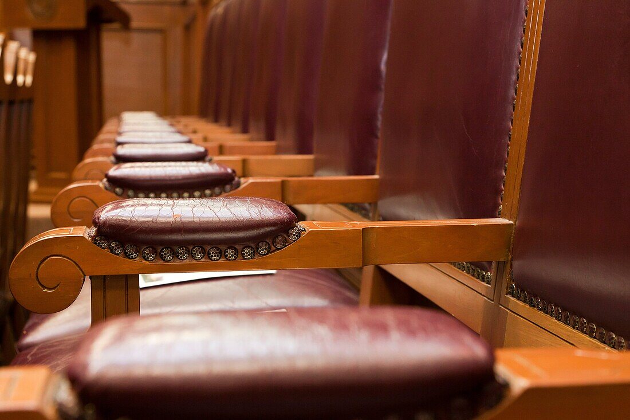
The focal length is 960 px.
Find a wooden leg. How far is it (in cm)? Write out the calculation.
Pixel: (114, 295)
Opposite edges: (92, 306), (139, 284)
Size in the image = √((139 − 92)² + (306 − 284)²) = 52 px
Real size ≈ 5.5 cm
Depth = focal length × real size / size in the image = 960 × 5.5 / 52 = 101.5 cm
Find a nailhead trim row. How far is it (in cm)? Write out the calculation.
Pixel: (197, 250)
Opposite edges: (99, 246), (304, 231)
Size in the image = √((304 − 99)² + (246 − 231)²) = 206 px
Real size ≈ 21.4 cm
Depth = focal length × real size / size in the image = 960 × 21.4 / 206 = 99.7 cm
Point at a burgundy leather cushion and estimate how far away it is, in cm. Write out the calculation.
Pixel: (279, 363)
Opposite edges: (68, 369), (490, 357)
Size in the image = √((490 − 68)² + (369 − 357)²) = 422 px
Real size ≈ 28.2 cm
Depth = focal length × real size / size in the image = 960 × 28.2 / 422 = 64.2 cm
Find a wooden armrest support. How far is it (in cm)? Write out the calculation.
Pixel: (315, 249)
Opposite edges: (8, 279), (511, 234)
Size in the image = √((511 − 8)² + (279 − 234)²) = 505 px
Real size ≈ 55.1 cm
Depth = focal length × real size / size in the image = 960 × 55.1 / 505 = 104.7 cm
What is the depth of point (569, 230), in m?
0.999
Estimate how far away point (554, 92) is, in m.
1.028
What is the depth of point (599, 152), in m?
0.955
